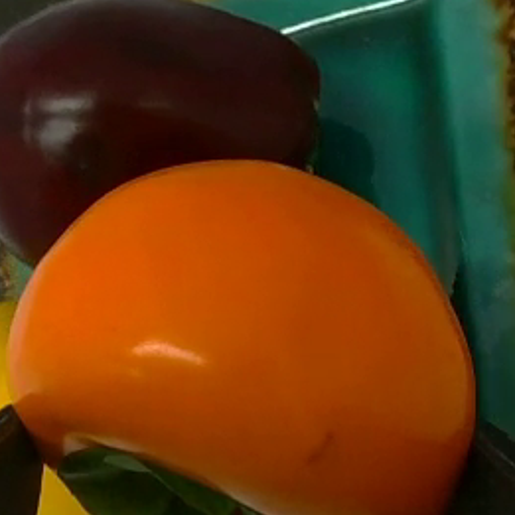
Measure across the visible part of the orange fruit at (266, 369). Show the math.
True size: about 7.4 cm
Edges: (60, 241), (455, 487)
Apparent size = sqrt((455 - 60)^2 + (487 - 241)^2) = 465 px
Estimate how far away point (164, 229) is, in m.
0.118
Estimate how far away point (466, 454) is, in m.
0.123
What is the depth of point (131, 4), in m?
0.176
